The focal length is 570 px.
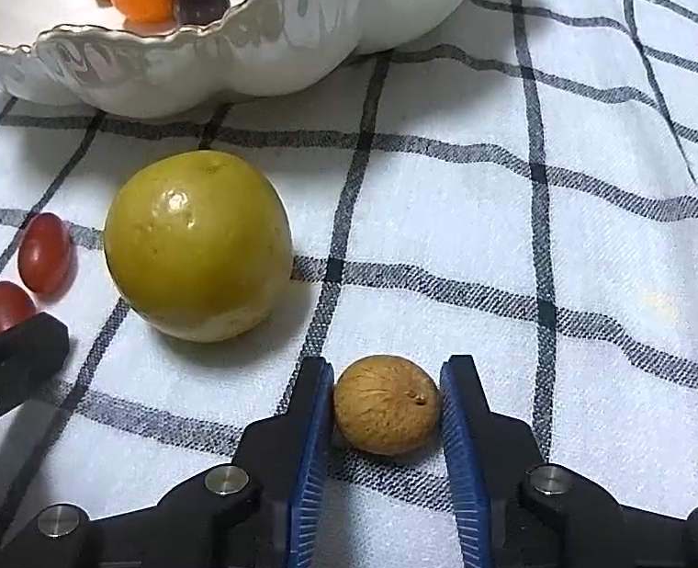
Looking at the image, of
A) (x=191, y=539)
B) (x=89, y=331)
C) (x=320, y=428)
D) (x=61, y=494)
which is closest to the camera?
(x=191, y=539)

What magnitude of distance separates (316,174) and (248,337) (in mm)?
61

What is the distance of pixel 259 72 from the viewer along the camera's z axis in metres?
0.155

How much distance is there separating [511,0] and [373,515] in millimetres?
222

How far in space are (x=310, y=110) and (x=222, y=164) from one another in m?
0.079

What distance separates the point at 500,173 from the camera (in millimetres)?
169

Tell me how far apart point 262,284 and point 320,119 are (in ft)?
0.288

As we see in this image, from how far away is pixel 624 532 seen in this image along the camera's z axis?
0.209 ft

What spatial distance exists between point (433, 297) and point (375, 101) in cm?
8.6

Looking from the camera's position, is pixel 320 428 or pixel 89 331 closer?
pixel 320 428

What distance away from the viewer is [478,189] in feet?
0.546

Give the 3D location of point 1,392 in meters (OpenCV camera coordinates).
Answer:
(-0.086, 0.029, 0.120)

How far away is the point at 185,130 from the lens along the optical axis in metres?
0.201

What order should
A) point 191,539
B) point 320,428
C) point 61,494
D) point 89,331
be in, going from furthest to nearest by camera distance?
1. point 89,331
2. point 61,494
3. point 320,428
4. point 191,539

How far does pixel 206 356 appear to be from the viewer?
14.6cm

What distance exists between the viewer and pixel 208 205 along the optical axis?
0.122m

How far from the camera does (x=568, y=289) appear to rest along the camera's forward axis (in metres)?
0.142

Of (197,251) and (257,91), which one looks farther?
(257,91)

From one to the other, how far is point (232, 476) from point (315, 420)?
0.023 m

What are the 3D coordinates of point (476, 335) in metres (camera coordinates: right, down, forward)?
(0.032, 0.013, 0.140)

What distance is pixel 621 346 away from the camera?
0.130 meters

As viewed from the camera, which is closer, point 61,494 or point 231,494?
point 231,494

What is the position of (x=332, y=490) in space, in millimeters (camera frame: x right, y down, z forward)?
(-4, 47, 123)
